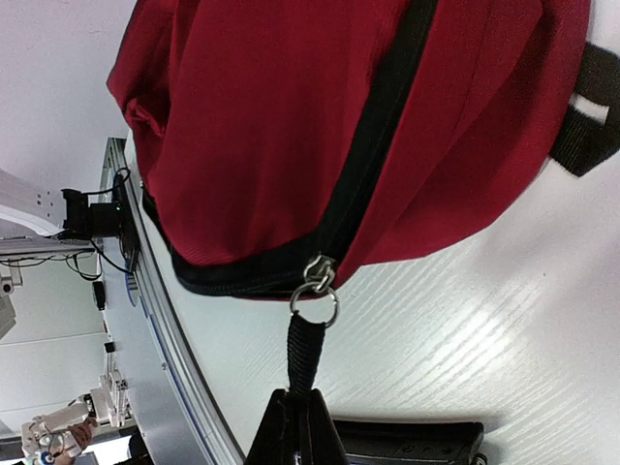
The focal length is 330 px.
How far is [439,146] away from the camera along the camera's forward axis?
10.7 cm

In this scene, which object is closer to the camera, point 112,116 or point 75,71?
point 75,71

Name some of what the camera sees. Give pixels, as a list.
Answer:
- metal ring (316, 304)

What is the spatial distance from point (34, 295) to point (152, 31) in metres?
1.733

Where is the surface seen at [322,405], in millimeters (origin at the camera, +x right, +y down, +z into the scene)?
(5, 45, 80)

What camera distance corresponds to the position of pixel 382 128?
100mm

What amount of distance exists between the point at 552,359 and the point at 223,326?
0.938ft

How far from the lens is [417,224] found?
0.457 feet

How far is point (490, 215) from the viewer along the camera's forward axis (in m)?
0.133

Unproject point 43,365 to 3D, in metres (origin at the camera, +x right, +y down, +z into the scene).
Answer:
(-1.495, 0.761, 1.411)

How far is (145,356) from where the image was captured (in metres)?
0.532

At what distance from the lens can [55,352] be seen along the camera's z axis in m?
1.455

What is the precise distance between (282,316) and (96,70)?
0.566m

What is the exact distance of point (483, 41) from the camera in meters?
0.095

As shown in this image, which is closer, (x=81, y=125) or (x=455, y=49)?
(x=455, y=49)

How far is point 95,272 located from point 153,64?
29.18 inches

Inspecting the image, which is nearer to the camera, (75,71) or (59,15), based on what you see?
(59,15)

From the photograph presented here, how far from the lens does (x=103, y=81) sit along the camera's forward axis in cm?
50.9
